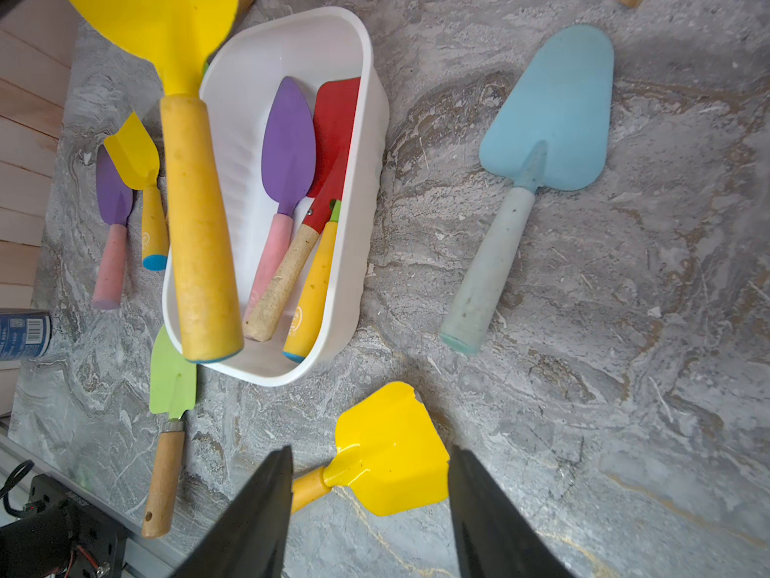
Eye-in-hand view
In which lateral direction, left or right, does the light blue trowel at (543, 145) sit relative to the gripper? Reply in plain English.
The lateral correction needed for the light blue trowel at (543, 145) is to the right.
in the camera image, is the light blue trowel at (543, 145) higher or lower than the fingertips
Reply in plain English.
The light blue trowel at (543, 145) is higher in the camera image.
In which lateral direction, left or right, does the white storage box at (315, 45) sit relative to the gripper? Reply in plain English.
The lateral correction needed for the white storage box at (315, 45) is to the left.
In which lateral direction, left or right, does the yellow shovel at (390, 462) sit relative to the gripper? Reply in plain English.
The lateral correction needed for the yellow shovel at (390, 462) is to the right.
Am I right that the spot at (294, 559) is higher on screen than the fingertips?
No.
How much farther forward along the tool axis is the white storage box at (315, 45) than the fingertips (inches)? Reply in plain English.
Along the gripper's pointing direction, the white storage box at (315, 45) lies ahead of the fingertips by 10.4 inches.
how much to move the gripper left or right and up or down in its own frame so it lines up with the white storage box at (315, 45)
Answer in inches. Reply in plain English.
To line the gripper up with the white storage box at (315, 45) in its own frame, it should move 2.0 inches to the left and 5.1 inches up.
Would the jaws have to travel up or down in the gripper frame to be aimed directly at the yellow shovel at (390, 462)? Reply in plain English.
To aim directly at the yellow shovel at (390, 462), the end effector must shift, in its own frame, down.
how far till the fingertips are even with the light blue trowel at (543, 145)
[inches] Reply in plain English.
The forward distance from the fingertips along the approach axis to the light blue trowel at (543, 145) is 6.6 inches.
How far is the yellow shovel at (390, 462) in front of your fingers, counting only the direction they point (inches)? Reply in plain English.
Along the tool axis, the yellow shovel at (390, 462) sits beyond the tool tip by 3.6 inches.
